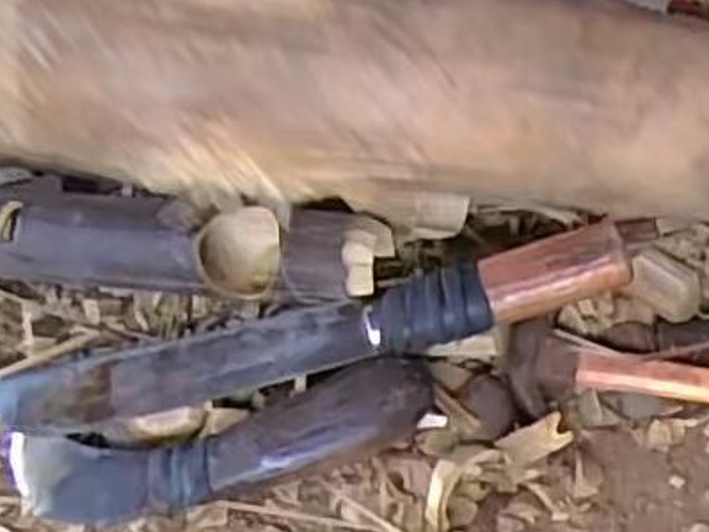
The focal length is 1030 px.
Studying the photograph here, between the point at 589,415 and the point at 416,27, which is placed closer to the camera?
the point at 416,27

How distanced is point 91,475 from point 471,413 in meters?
0.194

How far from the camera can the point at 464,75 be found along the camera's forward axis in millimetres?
275

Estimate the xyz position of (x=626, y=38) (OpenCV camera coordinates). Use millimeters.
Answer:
(78, -66, 287)

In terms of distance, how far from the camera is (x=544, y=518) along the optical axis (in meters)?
0.522

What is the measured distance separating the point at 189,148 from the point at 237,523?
0.309 meters

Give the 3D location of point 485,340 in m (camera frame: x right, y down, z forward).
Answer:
(0.072, 0.041, 0.556)

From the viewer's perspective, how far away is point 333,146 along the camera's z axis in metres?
0.281

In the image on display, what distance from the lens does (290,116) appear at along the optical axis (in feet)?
0.902

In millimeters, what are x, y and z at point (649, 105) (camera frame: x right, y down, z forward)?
(84, -46, 285)

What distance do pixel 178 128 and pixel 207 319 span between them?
0.344 m

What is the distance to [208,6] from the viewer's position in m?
0.264

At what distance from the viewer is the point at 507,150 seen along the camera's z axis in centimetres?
28.5

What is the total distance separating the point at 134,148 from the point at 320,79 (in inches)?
2.04

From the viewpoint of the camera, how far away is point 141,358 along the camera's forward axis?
22.51 inches

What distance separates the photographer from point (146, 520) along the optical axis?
0.545 m

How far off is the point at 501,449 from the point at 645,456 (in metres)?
0.080

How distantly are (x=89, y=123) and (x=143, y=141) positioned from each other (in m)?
0.013

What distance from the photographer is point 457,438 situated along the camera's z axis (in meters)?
0.541
